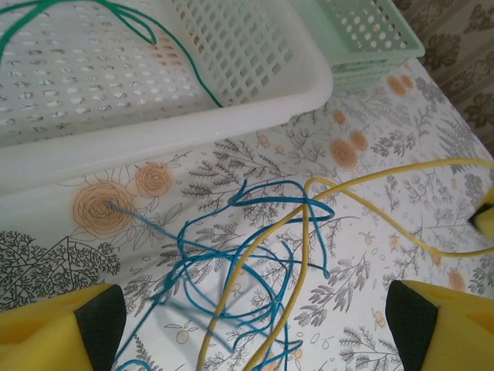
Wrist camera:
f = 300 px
fingertip plane to the teal basket at column 364, row 38: 404 millimetres
gripper line to the white basket at column 81, row 80, vertical (wrist cam): up by 44 millimetres
fingertips to the white basket at column 81, row 80 along approach axis: 179 millimetres
the teal basket at column 364, row 38 left/right from fingers: right by 160 millimetres
